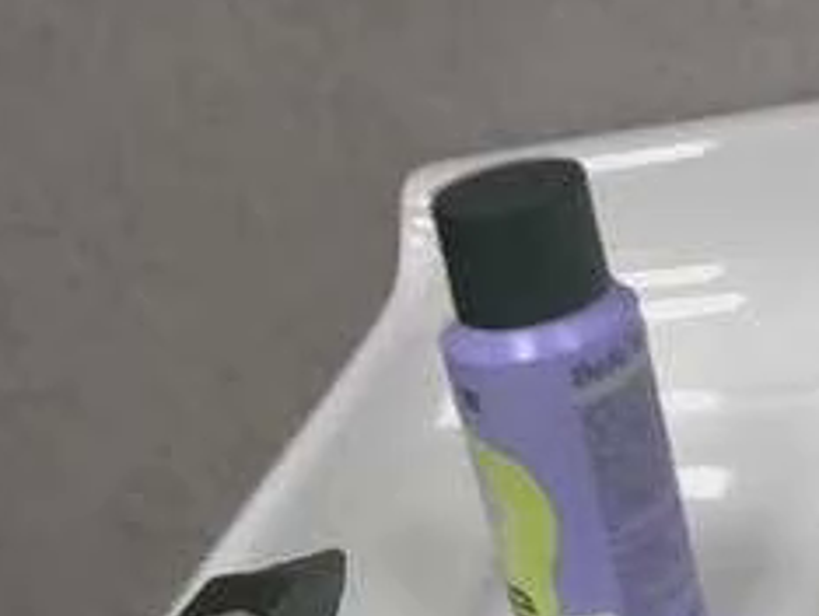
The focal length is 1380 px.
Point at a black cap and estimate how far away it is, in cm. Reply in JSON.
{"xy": [523, 246], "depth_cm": 26.8}
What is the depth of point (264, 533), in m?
0.332
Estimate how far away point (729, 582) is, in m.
0.330
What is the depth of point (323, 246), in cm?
52.1
